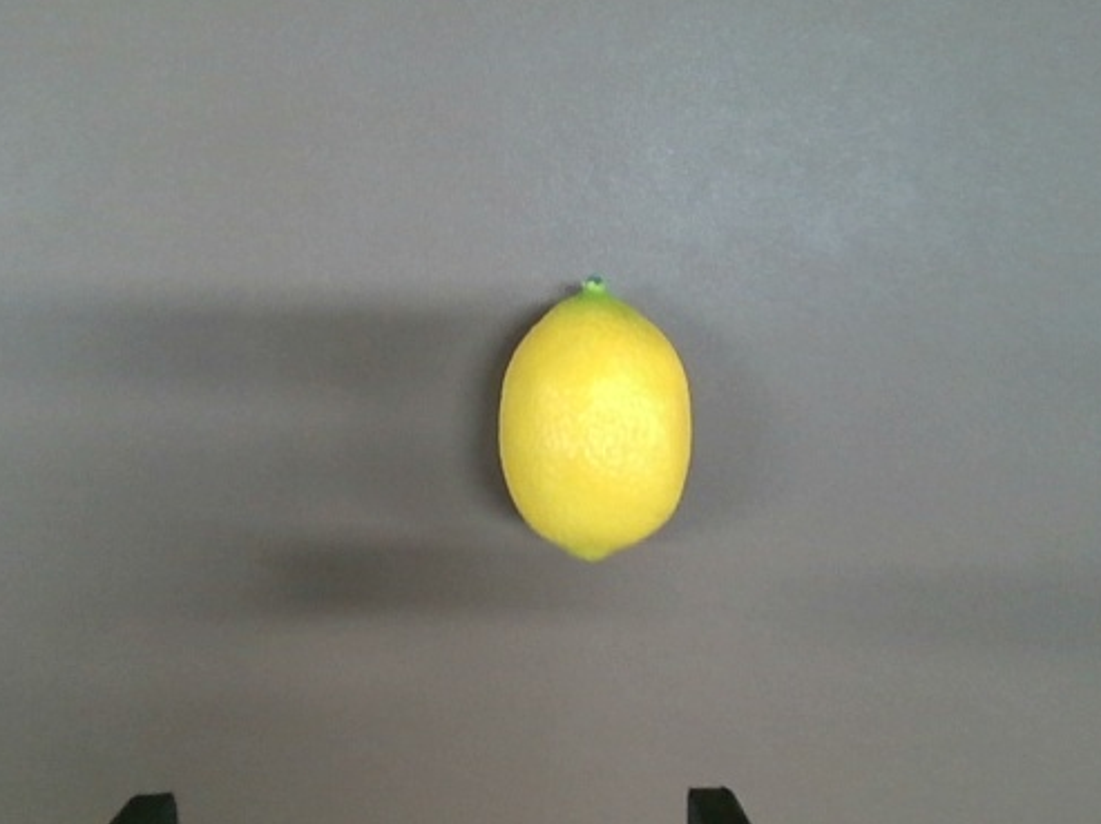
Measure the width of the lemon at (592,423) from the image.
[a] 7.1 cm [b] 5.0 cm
a

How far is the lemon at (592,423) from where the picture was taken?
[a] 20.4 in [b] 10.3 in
b

